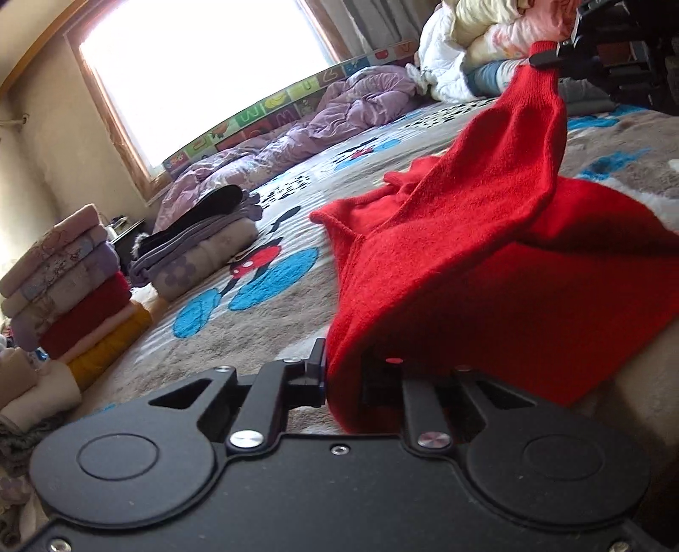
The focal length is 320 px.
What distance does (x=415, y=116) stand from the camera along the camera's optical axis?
3.602ft

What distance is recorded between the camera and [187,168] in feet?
5.461

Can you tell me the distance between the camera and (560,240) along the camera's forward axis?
0.515ft

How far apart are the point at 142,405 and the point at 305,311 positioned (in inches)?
7.49

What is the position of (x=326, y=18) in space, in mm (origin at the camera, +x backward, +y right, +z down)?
(-1458, -90, -1546)

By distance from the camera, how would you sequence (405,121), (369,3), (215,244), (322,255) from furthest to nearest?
1. (369,3)
2. (405,121)
3. (215,244)
4. (322,255)

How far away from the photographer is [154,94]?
1494 mm

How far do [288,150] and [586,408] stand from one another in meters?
1.503

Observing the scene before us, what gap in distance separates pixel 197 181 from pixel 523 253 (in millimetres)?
1688

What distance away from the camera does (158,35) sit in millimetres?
1335

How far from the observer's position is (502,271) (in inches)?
6.69

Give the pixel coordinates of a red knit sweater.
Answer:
(488, 255)

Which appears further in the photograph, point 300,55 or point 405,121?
point 300,55

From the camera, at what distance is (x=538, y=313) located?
0.450 feet

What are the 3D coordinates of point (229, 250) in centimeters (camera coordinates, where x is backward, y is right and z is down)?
(-50.9, -18.9, -3.7)

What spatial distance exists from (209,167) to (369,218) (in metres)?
1.499

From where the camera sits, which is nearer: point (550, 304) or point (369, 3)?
point (550, 304)

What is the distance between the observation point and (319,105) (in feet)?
5.364

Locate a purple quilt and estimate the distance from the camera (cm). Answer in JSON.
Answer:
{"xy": [297, 140], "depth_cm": 140.9}
